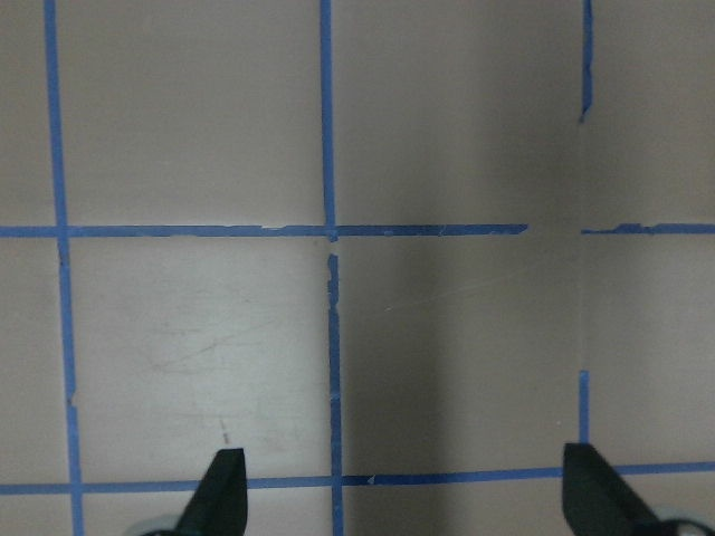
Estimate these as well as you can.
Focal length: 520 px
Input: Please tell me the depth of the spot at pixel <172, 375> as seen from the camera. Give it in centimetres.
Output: 47.5 cm
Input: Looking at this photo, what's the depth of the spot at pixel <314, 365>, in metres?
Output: 0.483 m
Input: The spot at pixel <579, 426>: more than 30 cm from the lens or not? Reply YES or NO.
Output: YES
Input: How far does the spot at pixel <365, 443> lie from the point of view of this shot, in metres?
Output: 0.491 m
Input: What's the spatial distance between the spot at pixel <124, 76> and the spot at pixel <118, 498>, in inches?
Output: 15.1 in
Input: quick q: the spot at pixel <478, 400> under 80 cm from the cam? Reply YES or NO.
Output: YES
